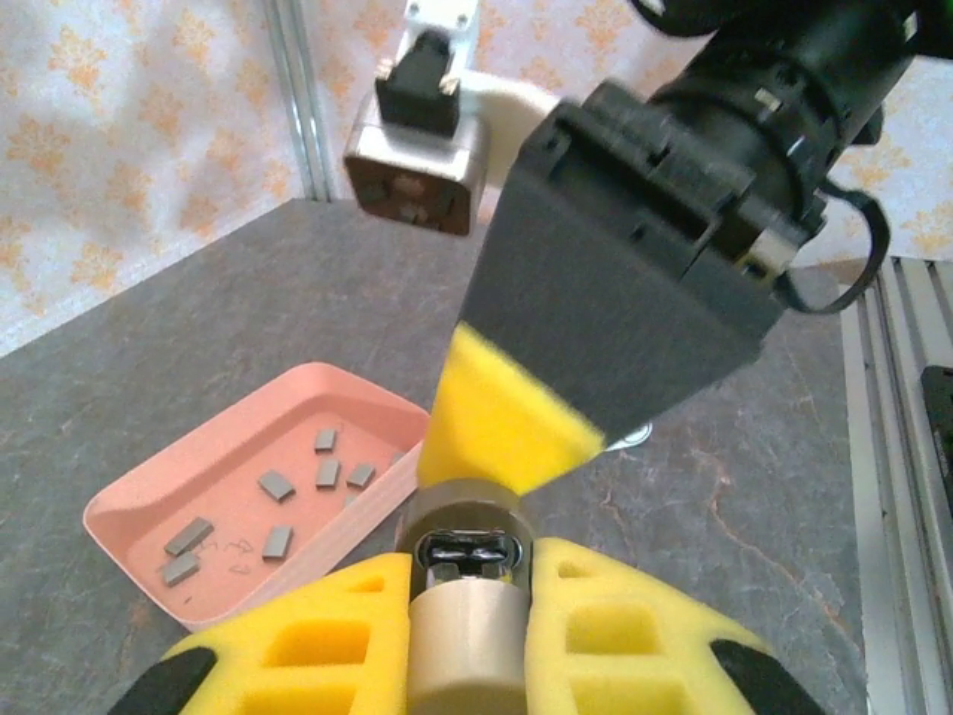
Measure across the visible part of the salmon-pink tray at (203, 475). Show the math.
Physical span: about 19.2 cm
Opposite edges: (134, 582), (411, 404)
Span in pixels = sqrt((411 - 134)^2 + (582 - 404)^2) = 329 px
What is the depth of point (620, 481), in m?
0.38
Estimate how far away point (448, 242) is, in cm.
70.1
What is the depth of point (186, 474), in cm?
37.9
